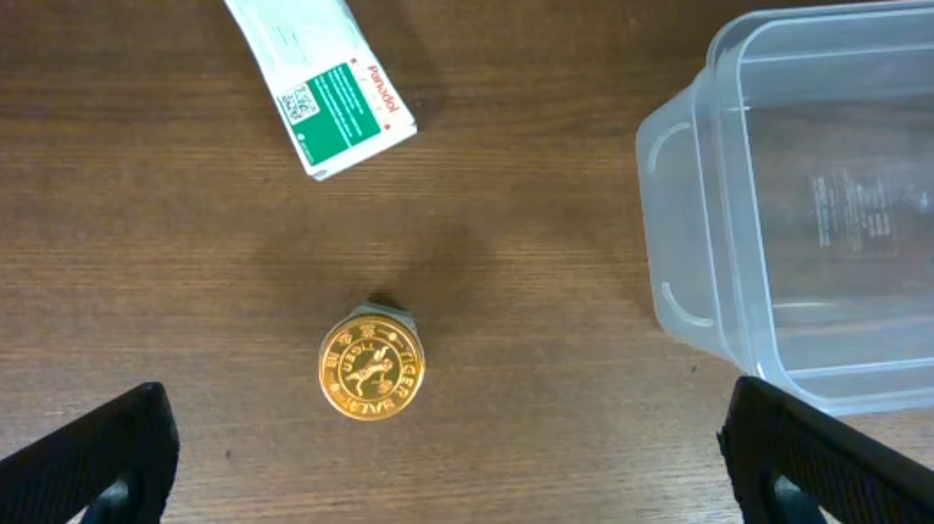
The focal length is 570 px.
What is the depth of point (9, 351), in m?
0.250
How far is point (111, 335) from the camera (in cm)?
25.4
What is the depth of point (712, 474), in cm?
27.0
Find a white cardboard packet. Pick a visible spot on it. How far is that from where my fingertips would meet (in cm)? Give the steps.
Where the fingertips would meet: at (450, 412), depth ≈ 9.5 cm
White cardboard packet: at (342, 111), depth ≈ 24.2 cm
Forward = object depth - fingertip depth = 24.2 - 9.5 = 14.7 cm
Right of the fingertips ≈ -4.7 cm
Down from the fingertips ≈ -7.6 cm
Distance = √(forward² + right² + down²) = √(14.7² + (-4.7)² + (-7.6)²) = 17.2 cm
